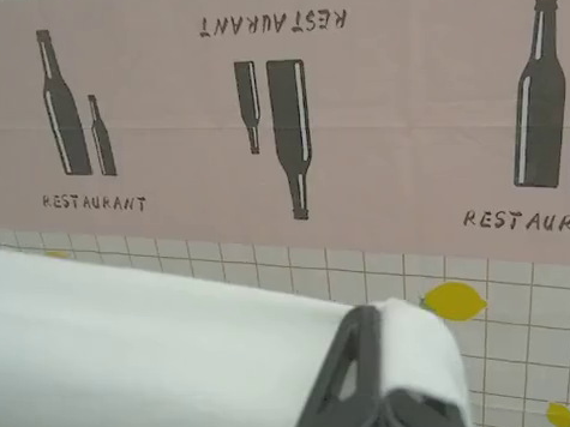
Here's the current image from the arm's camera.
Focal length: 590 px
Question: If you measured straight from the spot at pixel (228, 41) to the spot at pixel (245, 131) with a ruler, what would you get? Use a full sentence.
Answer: The spot at pixel (228, 41) and the spot at pixel (245, 131) are 10.2 cm apart.

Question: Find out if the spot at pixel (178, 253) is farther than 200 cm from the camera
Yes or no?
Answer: no

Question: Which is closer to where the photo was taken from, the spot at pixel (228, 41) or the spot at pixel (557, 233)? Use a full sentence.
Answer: Weighing the spot at pixel (228, 41) against the spot at pixel (557, 233) for camera distance, the nearer is the spot at pixel (557, 233).

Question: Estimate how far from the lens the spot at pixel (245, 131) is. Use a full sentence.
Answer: The estimated depth of the spot at pixel (245, 131) from the camera is 73.3 cm.

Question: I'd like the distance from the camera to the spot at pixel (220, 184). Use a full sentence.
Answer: In camera coordinates, the spot at pixel (220, 184) has a depth of 77.2 cm.

